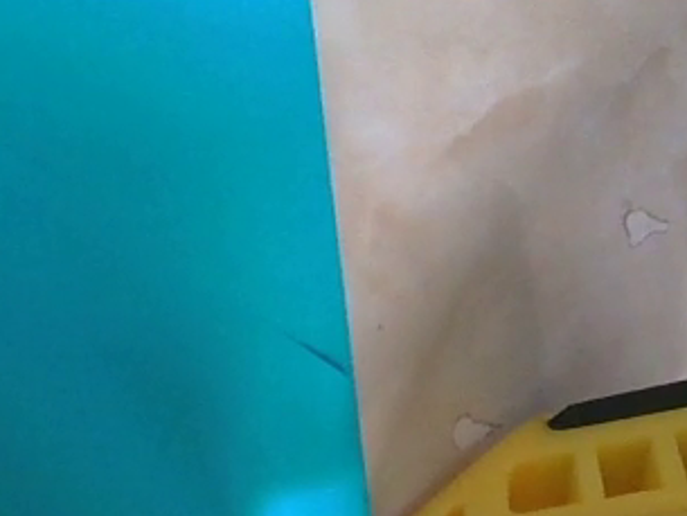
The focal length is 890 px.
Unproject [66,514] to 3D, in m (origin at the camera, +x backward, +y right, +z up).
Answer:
(-0.083, -0.026, -0.024)

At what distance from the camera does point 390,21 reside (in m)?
0.106

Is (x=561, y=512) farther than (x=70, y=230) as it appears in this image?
Yes

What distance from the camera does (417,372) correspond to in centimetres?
12.3

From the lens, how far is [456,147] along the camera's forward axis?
119 millimetres

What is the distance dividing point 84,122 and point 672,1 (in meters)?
0.110

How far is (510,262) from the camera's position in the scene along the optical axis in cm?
13.3

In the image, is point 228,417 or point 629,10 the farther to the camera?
point 629,10

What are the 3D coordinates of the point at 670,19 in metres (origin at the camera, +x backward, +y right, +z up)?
(-0.150, 0.055, 0.040)

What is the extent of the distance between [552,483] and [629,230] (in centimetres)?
5.1

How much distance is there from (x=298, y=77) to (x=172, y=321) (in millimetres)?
28

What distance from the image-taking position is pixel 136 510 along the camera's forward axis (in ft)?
0.289

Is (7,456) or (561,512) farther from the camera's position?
(561,512)

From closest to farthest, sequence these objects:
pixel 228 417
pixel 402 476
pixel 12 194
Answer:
pixel 12 194 < pixel 228 417 < pixel 402 476

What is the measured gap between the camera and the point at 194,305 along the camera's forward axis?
3.54 inches

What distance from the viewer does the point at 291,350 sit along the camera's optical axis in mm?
101

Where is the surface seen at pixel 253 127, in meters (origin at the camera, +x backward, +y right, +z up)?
(-0.091, -0.009, 0.013)

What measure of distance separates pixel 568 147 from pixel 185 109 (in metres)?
0.072

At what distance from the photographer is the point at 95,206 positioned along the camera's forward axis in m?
0.080

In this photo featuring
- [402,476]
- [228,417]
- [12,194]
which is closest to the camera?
[12,194]

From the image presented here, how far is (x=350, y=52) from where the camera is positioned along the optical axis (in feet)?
0.338
